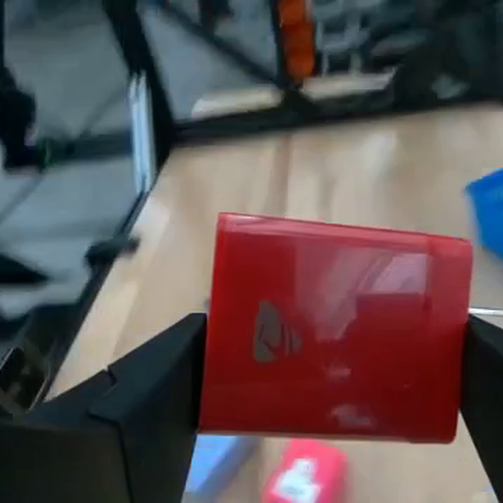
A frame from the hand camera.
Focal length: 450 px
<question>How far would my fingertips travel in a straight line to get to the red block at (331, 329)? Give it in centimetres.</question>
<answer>Around 1.9 cm</answer>
